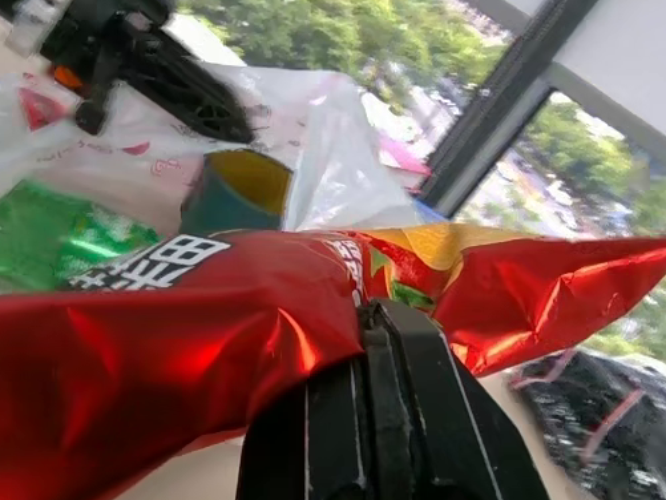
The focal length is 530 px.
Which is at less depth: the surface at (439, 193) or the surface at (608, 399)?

the surface at (608, 399)

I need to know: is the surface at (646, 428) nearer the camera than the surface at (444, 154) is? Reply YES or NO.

YES

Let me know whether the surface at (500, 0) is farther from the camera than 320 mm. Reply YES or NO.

YES

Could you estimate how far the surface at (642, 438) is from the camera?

403 mm

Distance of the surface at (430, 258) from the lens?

133 mm

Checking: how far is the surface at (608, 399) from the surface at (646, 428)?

33 mm

